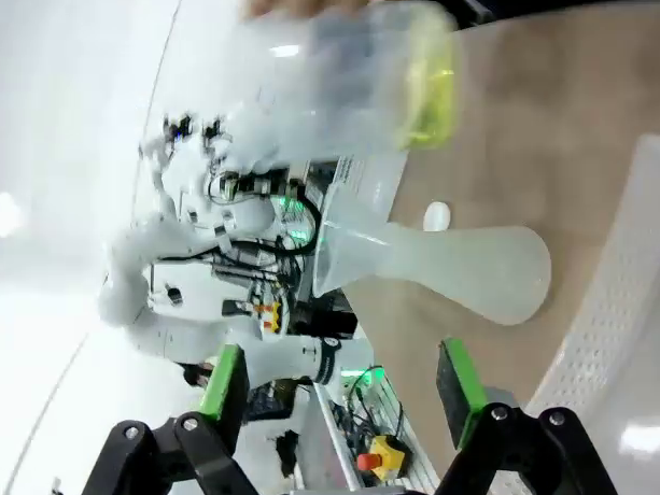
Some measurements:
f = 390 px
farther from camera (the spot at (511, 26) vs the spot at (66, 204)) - the spot at (66, 204)
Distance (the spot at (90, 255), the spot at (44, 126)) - 5.6 ft
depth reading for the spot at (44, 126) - 11.5 ft
